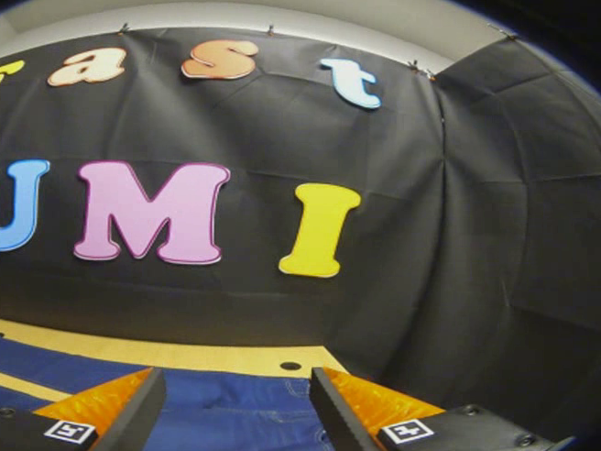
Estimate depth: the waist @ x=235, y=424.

0.402 m.

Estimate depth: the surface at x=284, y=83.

0.653 m.

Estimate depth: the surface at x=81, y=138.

0.566 m.

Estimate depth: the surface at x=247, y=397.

0.502 m.

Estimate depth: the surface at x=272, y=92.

0.646 m.

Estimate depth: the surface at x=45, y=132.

0.524 m.

